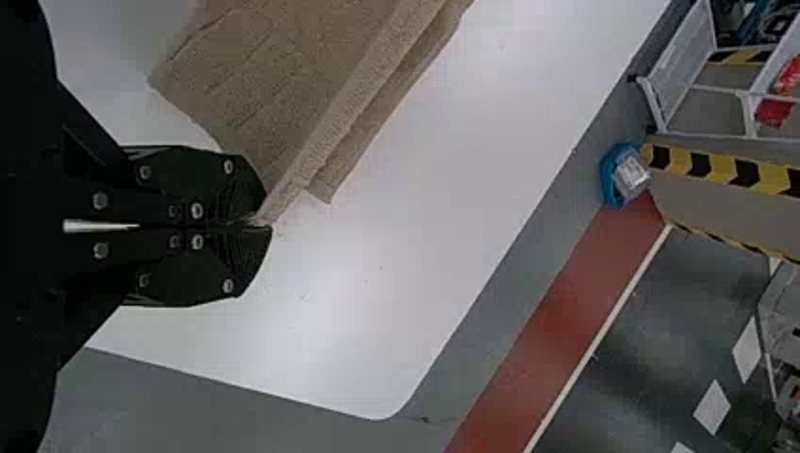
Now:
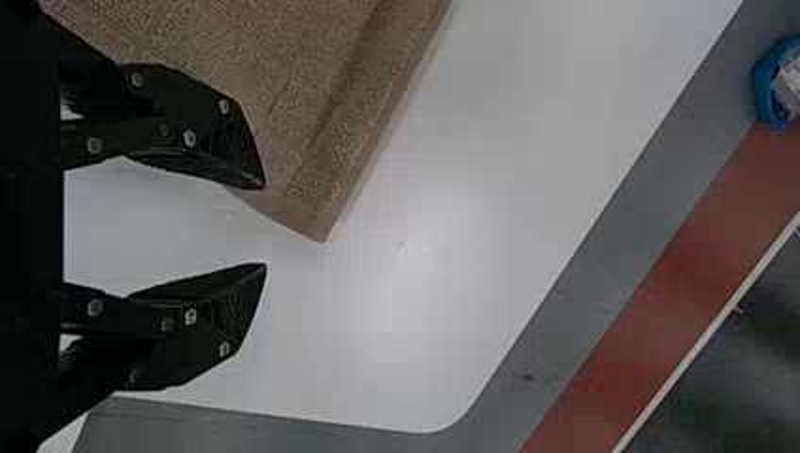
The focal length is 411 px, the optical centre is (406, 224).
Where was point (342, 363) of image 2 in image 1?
[329, 353]
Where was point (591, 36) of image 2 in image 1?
[503, 145]
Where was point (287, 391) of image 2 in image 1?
[288, 373]
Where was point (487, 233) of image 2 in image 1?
[435, 263]
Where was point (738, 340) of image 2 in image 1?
[595, 385]
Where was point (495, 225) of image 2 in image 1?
[440, 258]
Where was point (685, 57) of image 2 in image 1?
[554, 162]
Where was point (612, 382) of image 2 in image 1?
[497, 424]
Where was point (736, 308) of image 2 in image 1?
[594, 356]
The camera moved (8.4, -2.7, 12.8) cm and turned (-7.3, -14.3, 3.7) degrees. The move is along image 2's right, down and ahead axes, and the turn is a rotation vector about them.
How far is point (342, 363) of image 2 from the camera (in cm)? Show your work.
Match in image 1: (329, 353)
Lens distortion: small
Without the rotation = (329, 353) rotated by (7.3, 14.3, -3.7) degrees = (440, 297)
Parallax in x = 440 - 342 = 98 px
Pixels from centre = 440 - 406 = 34 px
Depth = (focal length × move right - pixels from centre × move ahead) / parallax = (411 × 8.4 - 34 × 12.8) / 98 = (3452.4 - 435.2) / 98 = 3017.2 / 98 = 30.8 cm
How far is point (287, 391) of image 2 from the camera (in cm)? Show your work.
Match in image 1: (288, 373)
Lens distortion: small
Without the rotation = (288, 373) rotated by (7.3, 14.3, -3.7) degrees = (403, 315)
Parallax in x = 403 - 287 = 116 px
Pixels from centre = 403 - 406 = -3 px
Depth = (focal length × move right - pixels from centre × move ahead) / parallax = (411 × 8.4 - (-3) × 12.8) / 116 = (3452.4 - (-38.4)) / 116 = 3490.8 / 116 = 30.1 cm
